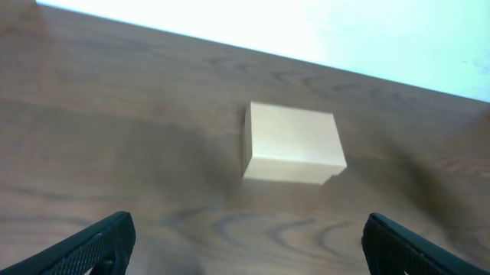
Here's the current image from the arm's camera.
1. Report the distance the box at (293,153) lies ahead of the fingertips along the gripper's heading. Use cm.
35
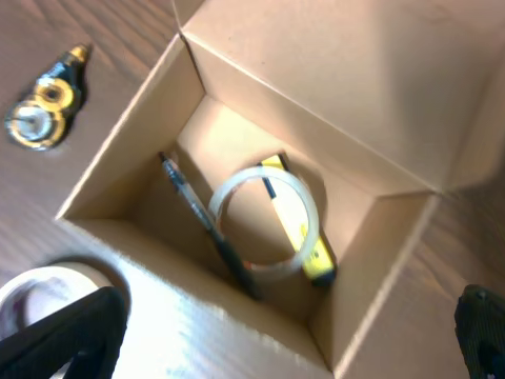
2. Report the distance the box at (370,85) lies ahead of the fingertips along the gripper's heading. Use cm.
16
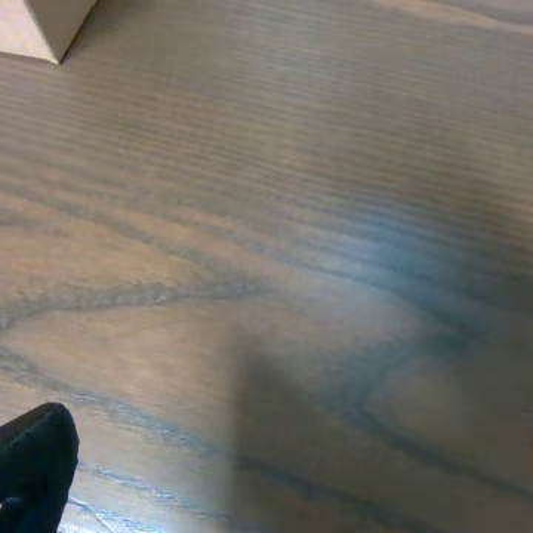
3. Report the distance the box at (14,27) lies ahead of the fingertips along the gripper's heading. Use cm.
17
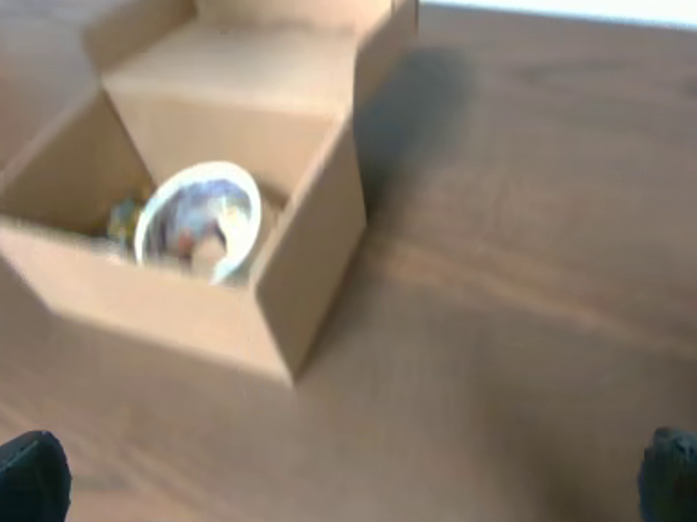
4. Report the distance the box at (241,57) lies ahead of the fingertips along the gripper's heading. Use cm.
35
